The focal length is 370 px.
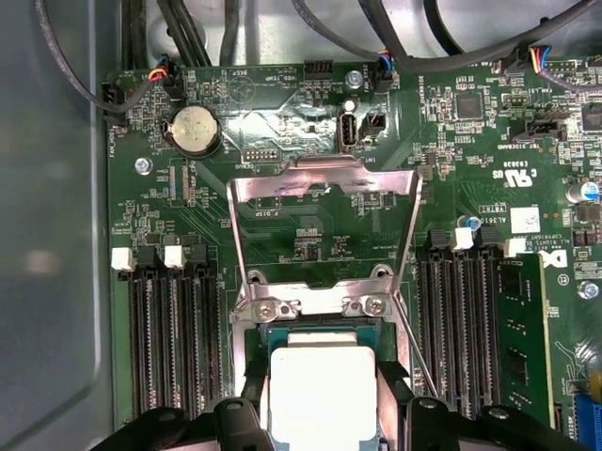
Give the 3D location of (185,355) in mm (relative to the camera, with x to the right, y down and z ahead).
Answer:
(-49, 54, 158)

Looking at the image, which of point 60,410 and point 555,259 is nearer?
point 60,410

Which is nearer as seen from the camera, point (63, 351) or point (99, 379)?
point (63, 351)

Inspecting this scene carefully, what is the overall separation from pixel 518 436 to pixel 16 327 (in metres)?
0.141

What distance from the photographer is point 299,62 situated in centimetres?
18.1

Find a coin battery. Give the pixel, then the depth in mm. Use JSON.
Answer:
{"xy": [192, 126], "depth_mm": 158}

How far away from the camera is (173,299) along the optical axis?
158mm

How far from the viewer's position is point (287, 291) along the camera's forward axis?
15.6cm

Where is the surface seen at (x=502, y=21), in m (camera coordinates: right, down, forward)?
(0.101, -0.105, 0.184)

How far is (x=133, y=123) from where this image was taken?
16.4cm

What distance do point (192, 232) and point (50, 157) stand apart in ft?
0.193

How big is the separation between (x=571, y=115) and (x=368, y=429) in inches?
6.51

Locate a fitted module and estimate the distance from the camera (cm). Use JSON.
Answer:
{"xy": [517, 330], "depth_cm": 14.6}

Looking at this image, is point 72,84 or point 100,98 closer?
point 72,84

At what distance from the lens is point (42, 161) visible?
4.88 inches

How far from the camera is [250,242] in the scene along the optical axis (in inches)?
6.41

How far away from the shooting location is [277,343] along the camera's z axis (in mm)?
152

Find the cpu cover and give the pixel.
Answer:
(324, 178)

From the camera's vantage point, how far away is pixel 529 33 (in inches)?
6.22

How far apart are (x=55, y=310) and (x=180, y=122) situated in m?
0.087
